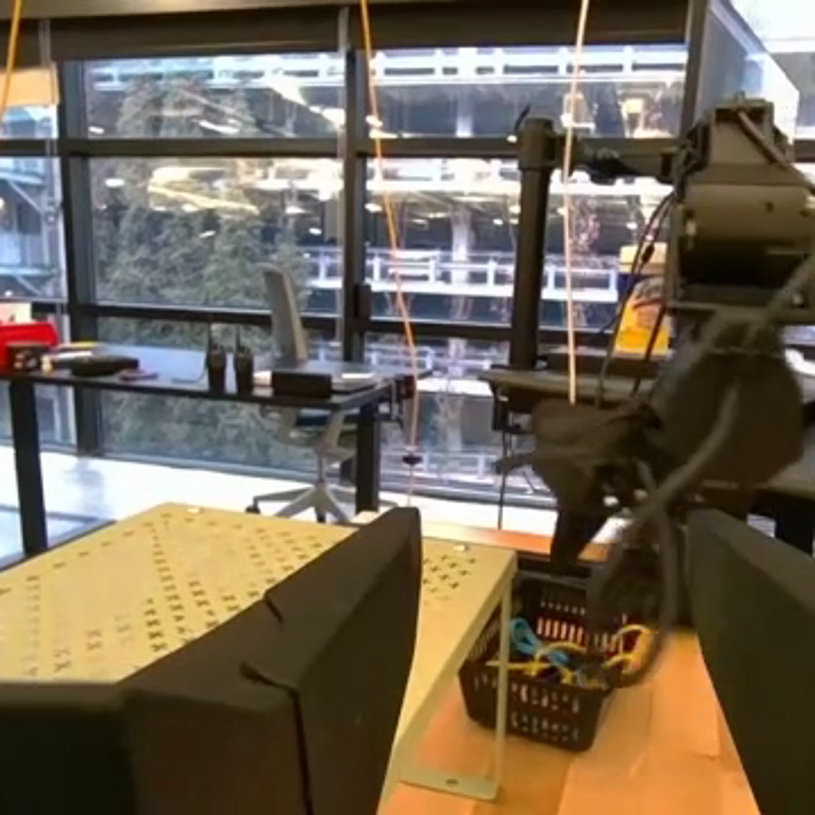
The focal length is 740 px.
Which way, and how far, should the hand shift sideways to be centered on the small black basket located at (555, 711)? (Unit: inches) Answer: 1.4 in to the right
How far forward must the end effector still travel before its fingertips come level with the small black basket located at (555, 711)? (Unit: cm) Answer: 28.3 cm
